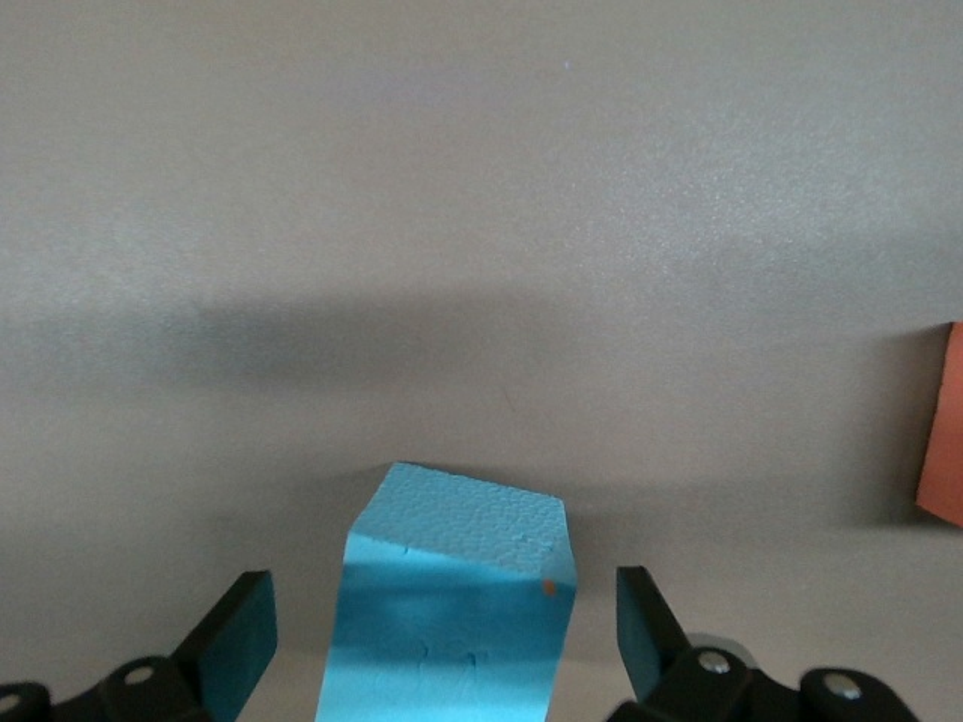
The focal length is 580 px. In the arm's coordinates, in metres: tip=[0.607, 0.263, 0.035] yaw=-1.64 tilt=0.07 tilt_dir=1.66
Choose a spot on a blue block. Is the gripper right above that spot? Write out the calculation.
Blue block: at (456, 594)
Spot straight below the gripper: (446, 575)
Error right in the picture ~ 0.006 m
Error up in the picture ~ 0.004 m
Picture right, in the arm's axes = (cos(yaw), sin(yaw)) = (cos(-1.64), sin(-1.64)) = (-0.069, -0.998)
Picture up, in the arm's axes = (-sin(yaw), cos(yaw)) = (0.998, -0.069)
Move = error right * picture right + error up * picture up = 0.006 * (-0.069, -0.998) + 0.004 * (0.998, -0.069) = (0.004, -0.006) m
Target = tip + move = (0.607, 0.263) + (0.004, -0.006) = (0.611, 0.257) m
Distance to move = sqrt(0.004**2 + (-0.006)**2) = 0.007 m
Lined up (within 0.02 m)? 0.007 < 0.02, so yes
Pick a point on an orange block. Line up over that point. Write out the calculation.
Orange block: at (941, 485)
Spot straight below the gripper: (446, 575)
Error right in the picture ~ 0.154 m
Error up in the picture ~ 0.017 m
Picture right, in the arm's axes = (cos(yaw), sin(yaw)) = (cos(-1.64), sin(-1.64)) = (-0.069, -0.998)
Picture up, in the arm's axes = (-sin(yaw), cos(yaw)) = (0.998, -0.069)
Move = error right * picture right + error up * picture up = 0.154 * (-0.069, -0.998) + 0.017 * (0.998, -0.069) = (0.006, -0.155) m
Target = tip + move = (0.607, 0.263) + (0.006, -0.155) = (0.613, 0.108) m
Distance to move = sqrt(0.006**2 + (-0.155)**2) = 0.155 m
Already lined up (within 0.02 m)? 0.155 >= 0.02, so no
